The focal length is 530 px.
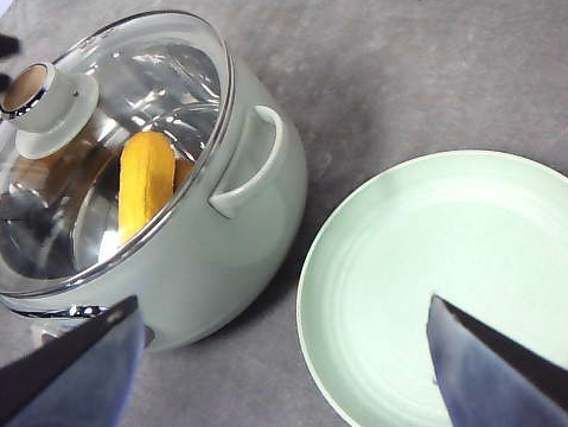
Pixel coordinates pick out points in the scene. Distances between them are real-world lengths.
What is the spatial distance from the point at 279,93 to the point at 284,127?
21.0 cm

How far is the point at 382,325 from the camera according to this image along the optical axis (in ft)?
1.19

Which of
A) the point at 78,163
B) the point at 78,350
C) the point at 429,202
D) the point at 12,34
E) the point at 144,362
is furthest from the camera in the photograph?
the point at 12,34

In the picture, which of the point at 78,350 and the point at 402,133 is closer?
the point at 78,350

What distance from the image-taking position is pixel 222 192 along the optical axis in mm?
329

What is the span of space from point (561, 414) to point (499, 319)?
283 mm

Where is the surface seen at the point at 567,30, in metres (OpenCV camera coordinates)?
(0.218, -0.141, 0.410)

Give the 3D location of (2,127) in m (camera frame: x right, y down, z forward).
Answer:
(-0.223, -0.069, 0.427)

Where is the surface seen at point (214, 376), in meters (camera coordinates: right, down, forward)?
(-0.053, 0.124, 0.410)

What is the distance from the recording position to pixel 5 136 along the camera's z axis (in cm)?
42.6

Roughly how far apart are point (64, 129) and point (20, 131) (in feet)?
0.11

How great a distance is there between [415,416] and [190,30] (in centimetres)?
31.6

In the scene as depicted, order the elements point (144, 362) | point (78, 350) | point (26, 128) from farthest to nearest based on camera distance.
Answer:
point (26, 128) → point (144, 362) → point (78, 350)

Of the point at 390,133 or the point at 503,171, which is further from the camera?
the point at 390,133

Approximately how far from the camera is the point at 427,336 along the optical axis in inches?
4.22

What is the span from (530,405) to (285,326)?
0.34m

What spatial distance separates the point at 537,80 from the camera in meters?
0.40

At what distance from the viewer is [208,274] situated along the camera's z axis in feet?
1.16

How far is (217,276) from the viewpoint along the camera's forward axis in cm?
35.9

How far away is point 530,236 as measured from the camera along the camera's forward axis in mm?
342

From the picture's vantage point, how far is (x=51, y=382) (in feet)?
0.24

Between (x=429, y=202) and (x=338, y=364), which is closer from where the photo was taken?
(x=338, y=364)

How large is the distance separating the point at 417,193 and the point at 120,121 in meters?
0.27
